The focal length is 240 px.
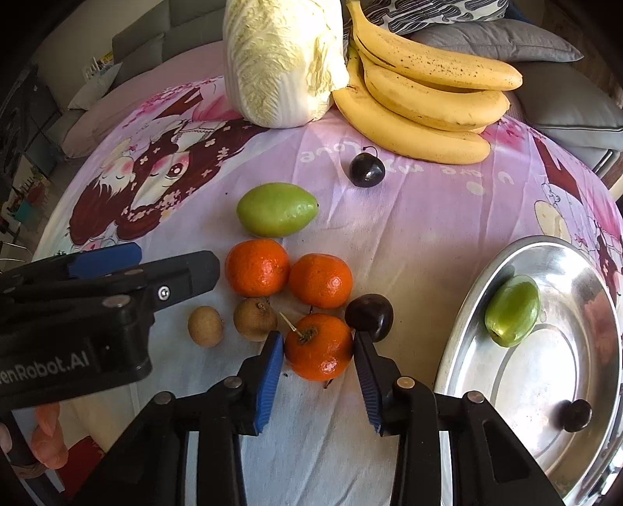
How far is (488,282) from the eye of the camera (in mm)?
112

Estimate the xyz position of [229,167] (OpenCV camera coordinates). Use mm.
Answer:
(-83, -103, 202)

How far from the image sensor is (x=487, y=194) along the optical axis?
0.536 feet

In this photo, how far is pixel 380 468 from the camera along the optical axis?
0.342ft

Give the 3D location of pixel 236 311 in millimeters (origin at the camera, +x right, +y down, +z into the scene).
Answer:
(-47, 22, 135)

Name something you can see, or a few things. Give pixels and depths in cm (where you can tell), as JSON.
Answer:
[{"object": "steel plate", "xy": [460, 351], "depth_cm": 10.6}, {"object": "green fruit", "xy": [512, 316], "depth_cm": 10.4}, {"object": "napa cabbage", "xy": [279, 58]}, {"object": "cherry", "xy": [577, 414]}, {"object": "cartoon-print cloth", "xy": [408, 218], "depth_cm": 16.4}]

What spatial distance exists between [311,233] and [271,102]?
0.131m

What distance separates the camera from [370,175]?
0.167m

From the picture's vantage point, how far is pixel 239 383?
7.6 centimetres

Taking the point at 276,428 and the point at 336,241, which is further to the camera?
the point at 336,241

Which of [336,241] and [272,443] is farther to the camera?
[336,241]

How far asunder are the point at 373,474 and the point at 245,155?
0.278m

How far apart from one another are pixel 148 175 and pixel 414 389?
1.071 ft

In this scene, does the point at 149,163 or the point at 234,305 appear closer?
the point at 234,305

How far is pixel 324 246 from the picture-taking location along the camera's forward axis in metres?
0.164

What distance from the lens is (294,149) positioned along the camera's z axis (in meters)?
0.200

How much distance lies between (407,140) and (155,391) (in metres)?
0.290

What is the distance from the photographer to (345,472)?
0.106m
